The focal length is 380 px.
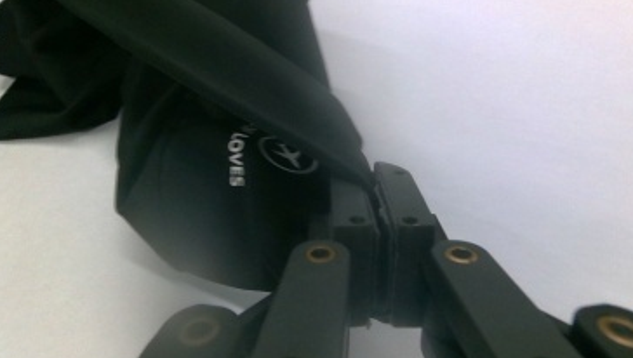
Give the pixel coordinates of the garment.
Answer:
(190,92)

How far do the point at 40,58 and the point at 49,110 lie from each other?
0.030m

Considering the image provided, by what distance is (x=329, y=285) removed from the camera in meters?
0.063

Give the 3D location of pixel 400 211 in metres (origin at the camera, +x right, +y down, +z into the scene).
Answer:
(0.018, 0.007, 0.081)

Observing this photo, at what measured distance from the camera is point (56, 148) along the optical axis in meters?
0.205

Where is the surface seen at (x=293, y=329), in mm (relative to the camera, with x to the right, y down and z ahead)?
(-3, 21, 54)

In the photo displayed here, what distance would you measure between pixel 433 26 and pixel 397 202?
0.212 meters

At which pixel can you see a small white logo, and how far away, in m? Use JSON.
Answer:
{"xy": [275, 160], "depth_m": 0.114}

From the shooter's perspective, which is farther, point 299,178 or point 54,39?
point 54,39

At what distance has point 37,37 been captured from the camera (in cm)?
21.9

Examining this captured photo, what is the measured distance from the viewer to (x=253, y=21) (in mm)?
163

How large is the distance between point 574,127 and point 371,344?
0.506 ft

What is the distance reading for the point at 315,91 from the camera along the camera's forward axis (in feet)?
0.409

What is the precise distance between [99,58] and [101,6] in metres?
0.168

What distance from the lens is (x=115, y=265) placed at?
0.524ft

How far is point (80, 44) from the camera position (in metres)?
0.232

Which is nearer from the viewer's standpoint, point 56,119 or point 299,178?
point 299,178

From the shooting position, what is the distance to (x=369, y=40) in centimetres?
24.8

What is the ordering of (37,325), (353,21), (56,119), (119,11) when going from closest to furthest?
(119,11) < (37,325) < (56,119) < (353,21)
